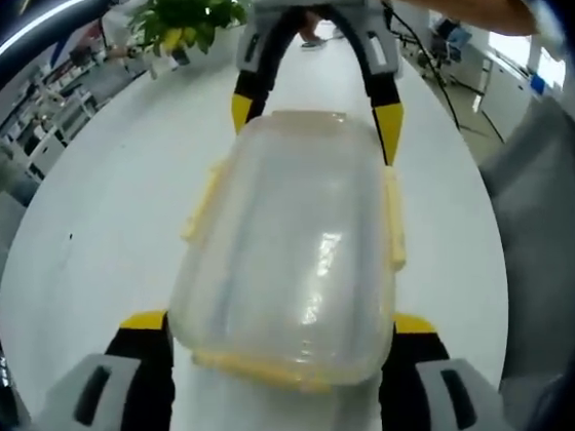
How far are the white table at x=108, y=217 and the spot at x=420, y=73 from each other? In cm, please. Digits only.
324.0
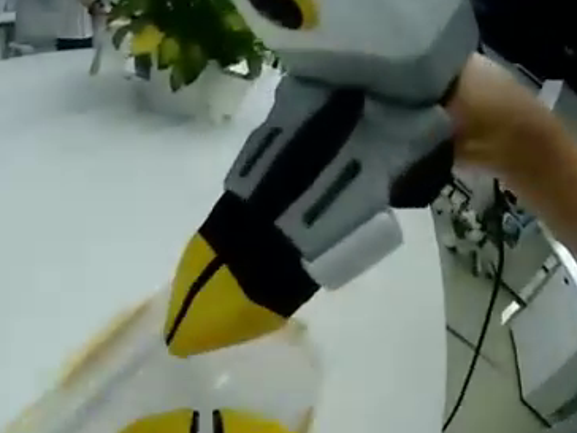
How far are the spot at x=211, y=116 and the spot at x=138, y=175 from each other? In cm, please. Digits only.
25.2
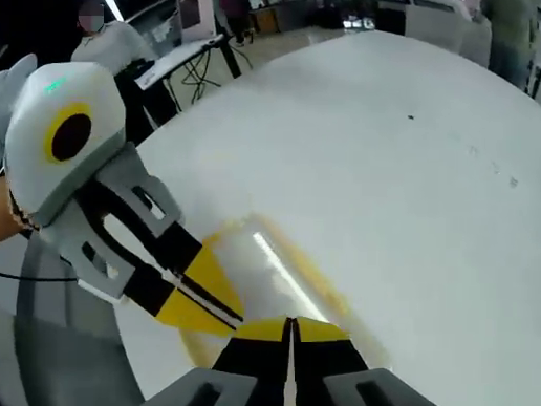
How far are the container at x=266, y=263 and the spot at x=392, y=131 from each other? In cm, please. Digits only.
27.6
